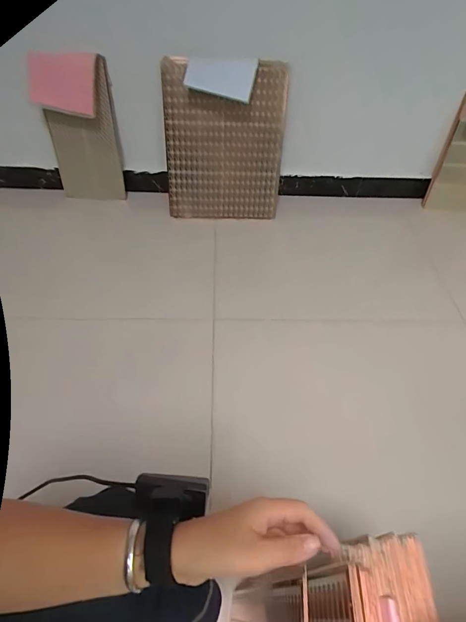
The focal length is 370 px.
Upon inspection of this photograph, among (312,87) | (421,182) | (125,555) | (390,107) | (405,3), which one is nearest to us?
(125,555)

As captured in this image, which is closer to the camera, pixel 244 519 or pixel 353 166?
pixel 244 519

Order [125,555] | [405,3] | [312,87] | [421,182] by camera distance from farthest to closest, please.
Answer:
[421,182]
[312,87]
[405,3]
[125,555]

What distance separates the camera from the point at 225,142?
1266 mm

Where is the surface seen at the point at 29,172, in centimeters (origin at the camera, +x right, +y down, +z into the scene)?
(-76.0, -51.9, 138.0)

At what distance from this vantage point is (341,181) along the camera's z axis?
1.51m

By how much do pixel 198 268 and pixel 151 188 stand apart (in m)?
0.40

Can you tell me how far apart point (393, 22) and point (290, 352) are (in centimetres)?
86.8

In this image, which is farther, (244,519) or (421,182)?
(421,182)

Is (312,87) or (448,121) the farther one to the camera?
(448,121)

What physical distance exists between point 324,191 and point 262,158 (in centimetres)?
36.0

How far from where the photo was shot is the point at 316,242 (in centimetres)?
164.2

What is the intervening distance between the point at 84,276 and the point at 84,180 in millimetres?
462

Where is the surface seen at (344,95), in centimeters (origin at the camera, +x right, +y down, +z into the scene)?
(36.0, -69.4, 119.1)

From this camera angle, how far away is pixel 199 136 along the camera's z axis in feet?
4.19

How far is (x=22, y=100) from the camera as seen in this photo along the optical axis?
117.7 centimetres

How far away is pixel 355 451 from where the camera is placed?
1099mm

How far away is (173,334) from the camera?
3.671ft

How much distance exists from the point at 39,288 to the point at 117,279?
0.36 meters

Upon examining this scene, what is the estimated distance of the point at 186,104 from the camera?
1.20 meters

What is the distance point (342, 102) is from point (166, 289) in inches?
41.01

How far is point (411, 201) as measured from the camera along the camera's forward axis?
1.55m

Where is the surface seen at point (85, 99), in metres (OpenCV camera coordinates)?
(-0.472, -0.675, 1.179)
